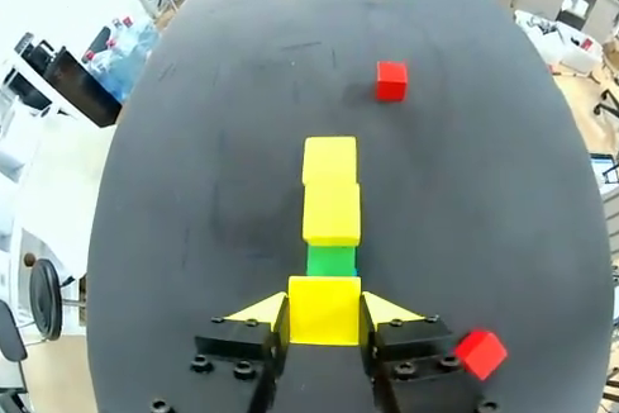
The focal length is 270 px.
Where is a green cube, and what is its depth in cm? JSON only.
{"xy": [327, 260], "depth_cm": 16.4}
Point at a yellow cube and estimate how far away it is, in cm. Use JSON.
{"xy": [324, 303], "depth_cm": 10.4}
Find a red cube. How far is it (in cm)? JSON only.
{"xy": [391, 72], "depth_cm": 24.6}
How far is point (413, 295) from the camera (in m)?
0.204
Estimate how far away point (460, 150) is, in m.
0.242
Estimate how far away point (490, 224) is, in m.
0.214
